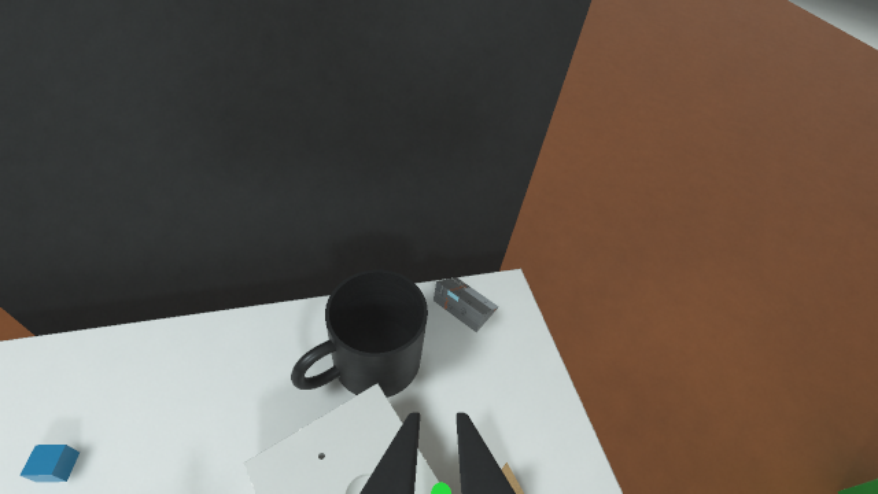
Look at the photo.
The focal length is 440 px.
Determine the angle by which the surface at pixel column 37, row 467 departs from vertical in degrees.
88
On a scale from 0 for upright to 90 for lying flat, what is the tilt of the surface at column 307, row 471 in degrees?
90
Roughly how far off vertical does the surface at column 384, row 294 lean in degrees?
0
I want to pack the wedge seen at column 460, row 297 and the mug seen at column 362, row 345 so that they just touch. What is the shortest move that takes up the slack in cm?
4.3
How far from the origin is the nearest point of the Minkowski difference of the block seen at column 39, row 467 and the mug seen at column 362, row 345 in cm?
16.0
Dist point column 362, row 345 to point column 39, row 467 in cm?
23.8
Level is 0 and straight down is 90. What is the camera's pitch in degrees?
49
